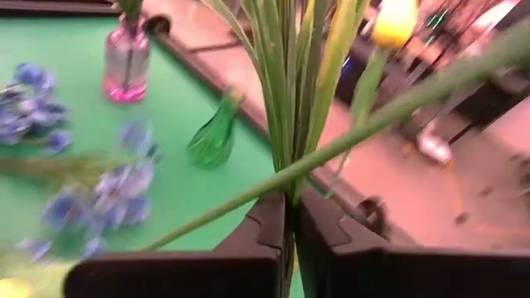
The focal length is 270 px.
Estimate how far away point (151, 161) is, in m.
0.380
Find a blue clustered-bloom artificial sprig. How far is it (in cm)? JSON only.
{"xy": [100, 209], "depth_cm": 28.7}
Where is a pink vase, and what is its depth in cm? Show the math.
Position in the image: (127, 46)
Opposite edges: (123, 103), (129, 25)
Span in pixels = √((129 − 123)² + (103 − 25)²) = 78 px
Actual span ≈ 11.9 cm
Distance from the camera = focal length × actual span ÷ span in pixels = 270 × 11.9 ÷ 78 = 41.2 cm
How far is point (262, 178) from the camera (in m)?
0.452
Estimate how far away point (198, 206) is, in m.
0.373
